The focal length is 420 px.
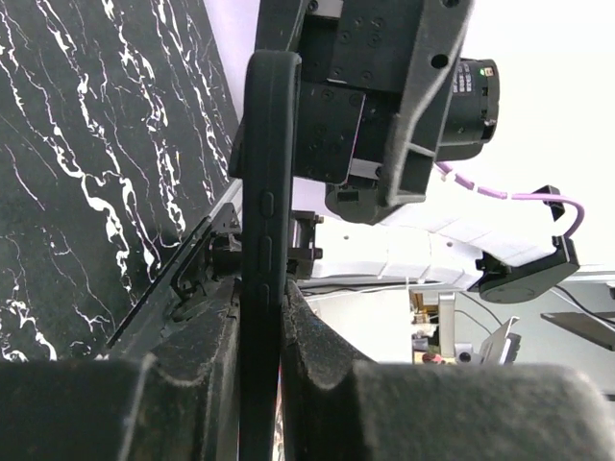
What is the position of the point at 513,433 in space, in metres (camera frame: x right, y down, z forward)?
(0.015, 0.015, 0.032)

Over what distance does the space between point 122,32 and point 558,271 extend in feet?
1.659

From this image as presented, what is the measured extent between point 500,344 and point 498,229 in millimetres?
445

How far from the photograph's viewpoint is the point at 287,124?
0.100 meters

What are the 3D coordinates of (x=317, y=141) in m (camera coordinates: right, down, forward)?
(0.005, -0.047, 0.221)

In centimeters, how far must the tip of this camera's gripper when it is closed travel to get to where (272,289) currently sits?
4.3

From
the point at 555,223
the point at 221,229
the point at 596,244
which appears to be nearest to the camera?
the point at 555,223

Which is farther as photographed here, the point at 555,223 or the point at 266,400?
the point at 555,223

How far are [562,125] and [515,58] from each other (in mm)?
132

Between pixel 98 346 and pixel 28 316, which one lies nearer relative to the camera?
pixel 28 316

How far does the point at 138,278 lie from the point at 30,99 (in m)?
0.187

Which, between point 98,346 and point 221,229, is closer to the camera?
point 98,346

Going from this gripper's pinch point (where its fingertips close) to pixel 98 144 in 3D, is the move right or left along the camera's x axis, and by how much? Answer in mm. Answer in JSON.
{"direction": "left", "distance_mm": 174}

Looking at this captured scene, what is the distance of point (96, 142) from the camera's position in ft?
1.186

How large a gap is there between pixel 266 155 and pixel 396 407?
0.078 meters

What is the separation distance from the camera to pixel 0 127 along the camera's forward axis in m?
0.268

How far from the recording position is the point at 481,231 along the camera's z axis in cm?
41.7

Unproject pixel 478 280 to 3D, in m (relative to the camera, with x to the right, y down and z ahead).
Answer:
(0.195, 0.058, 0.498)

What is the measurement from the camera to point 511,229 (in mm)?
413

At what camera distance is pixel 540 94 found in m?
0.647

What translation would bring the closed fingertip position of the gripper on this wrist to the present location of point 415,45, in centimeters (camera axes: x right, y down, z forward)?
(6.4, -10.0, 3.8)

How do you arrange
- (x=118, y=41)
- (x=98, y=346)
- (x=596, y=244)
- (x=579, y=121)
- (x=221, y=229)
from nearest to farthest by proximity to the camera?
(x=98, y=346) < (x=118, y=41) < (x=221, y=229) < (x=579, y=121) < (x=596, y=244)

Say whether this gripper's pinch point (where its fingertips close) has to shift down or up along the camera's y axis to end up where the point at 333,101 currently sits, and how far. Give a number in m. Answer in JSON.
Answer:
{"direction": "up", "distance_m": 0.085}

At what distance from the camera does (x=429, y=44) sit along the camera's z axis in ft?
0.611

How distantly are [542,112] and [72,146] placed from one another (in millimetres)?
650

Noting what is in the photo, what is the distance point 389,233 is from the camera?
1.659 ft

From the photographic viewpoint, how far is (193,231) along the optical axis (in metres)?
0.520
